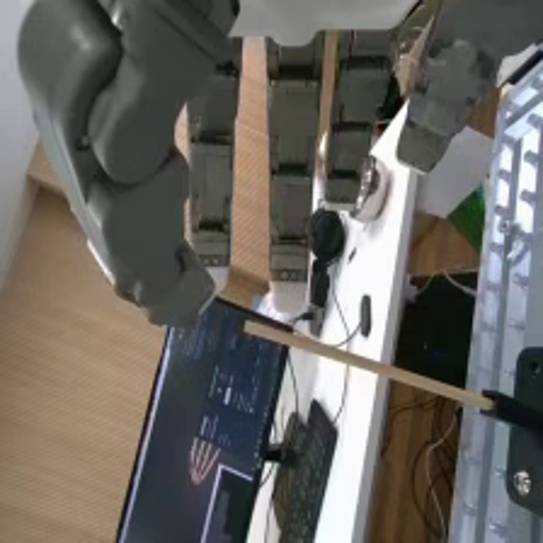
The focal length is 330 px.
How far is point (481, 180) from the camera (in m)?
0.671
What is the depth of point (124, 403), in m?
2.404
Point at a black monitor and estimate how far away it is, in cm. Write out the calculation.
Pixel: (202, 452)
Edge pixels: (149, 416), (266, 445)
Size in pixels = sqrt((266 - 149)^2 + (445 - 416)^2) = 121 px
Actual size ≈ 31.4 cm
Depth = focal length * actual size / size in pixels = 330 * 31.4 / 121 = 85.6 cm
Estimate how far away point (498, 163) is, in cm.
29.3
